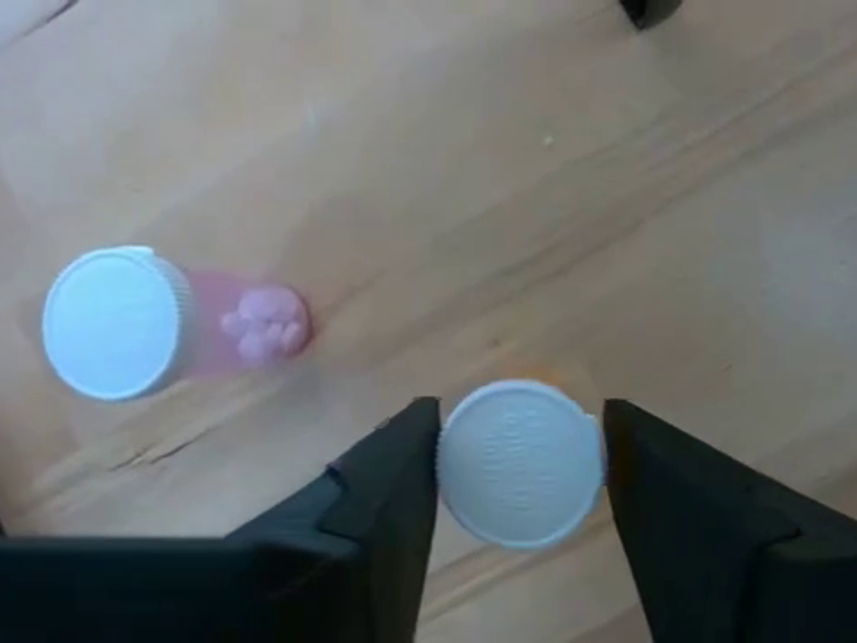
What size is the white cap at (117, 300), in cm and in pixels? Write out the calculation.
Real size ≈ 2.6 cm
Edge pixels: (117, 247), (117, 399)
Size in the image = 399 − 247 = 152 px
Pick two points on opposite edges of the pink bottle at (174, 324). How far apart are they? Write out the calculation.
Real size ≈ 2.2 cm
Edge pixels: (157, 255), (187, 375)
Size in the image = √((187 − 157)² + (375 − 255)²) = 124 px
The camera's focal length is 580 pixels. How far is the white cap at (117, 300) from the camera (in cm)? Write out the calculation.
Distance from the camera = focal length × real size ÷ size in the image = 580 × 2.6 ÷ 152 = 9.9 cm
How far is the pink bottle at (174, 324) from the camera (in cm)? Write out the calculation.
Distance from the camera = focal length × real size ÷ size in the image = 580 × 2.2 ÷ 124 = 10.3 cm
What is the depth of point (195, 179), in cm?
16.4
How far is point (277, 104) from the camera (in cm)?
16.1
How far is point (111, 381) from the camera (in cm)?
9.9
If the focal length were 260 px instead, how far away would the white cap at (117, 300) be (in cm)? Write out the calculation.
Distance from the camera = focal length × real size ÷ size in the image = 260 × 2.6 ÷ 152 = 4.4 cm
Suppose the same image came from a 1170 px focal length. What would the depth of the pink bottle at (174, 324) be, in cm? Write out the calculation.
Distance from the camera = focal length × real size ÷ size in the image = 1170 × 2.2 ÷ 124 = 20.8 cm
